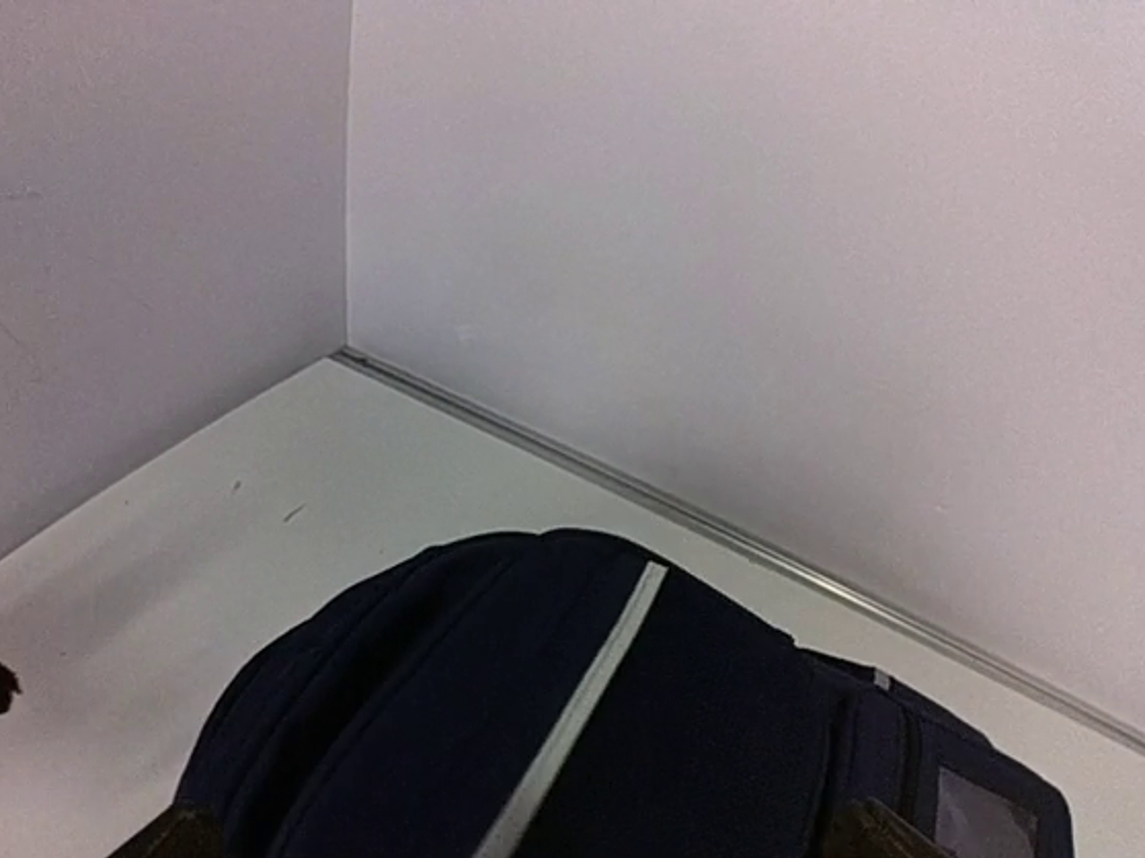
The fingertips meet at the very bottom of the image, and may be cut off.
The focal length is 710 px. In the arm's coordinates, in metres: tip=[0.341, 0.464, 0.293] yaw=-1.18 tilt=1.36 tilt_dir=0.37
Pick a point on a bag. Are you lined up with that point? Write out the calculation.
Bag: at (532, 760)
Spot straight below the gripper: below the picture
Error right in the picture ≈ 0.009 m
Error up in the picture ≈ 0.101 m
Picture right, in the arm's axes = (cos(yaw), sin(yaw)) = (cos(-1.18), sin(-1.18)) = (0.381, -0.925)
Picture up, in the arm's axes = (-sin(yaw), cos(yaw)) = (0.925, 0.381)
Move = error right × picture right + error up × picture up = 0.009 × (0.381, -0.925) + 0.101 × (0.925, 0.381) = (0.097, 0.030) m
Target = tip + move = (0.341, 0.464) + (0.097, 0.030) = (0.438, 0.494) m
Length of the move = √(0.097² + 0.030²) = 0.102 m
Lined up (within 0.02 m)? 0.102 ≥ 0.02, so no
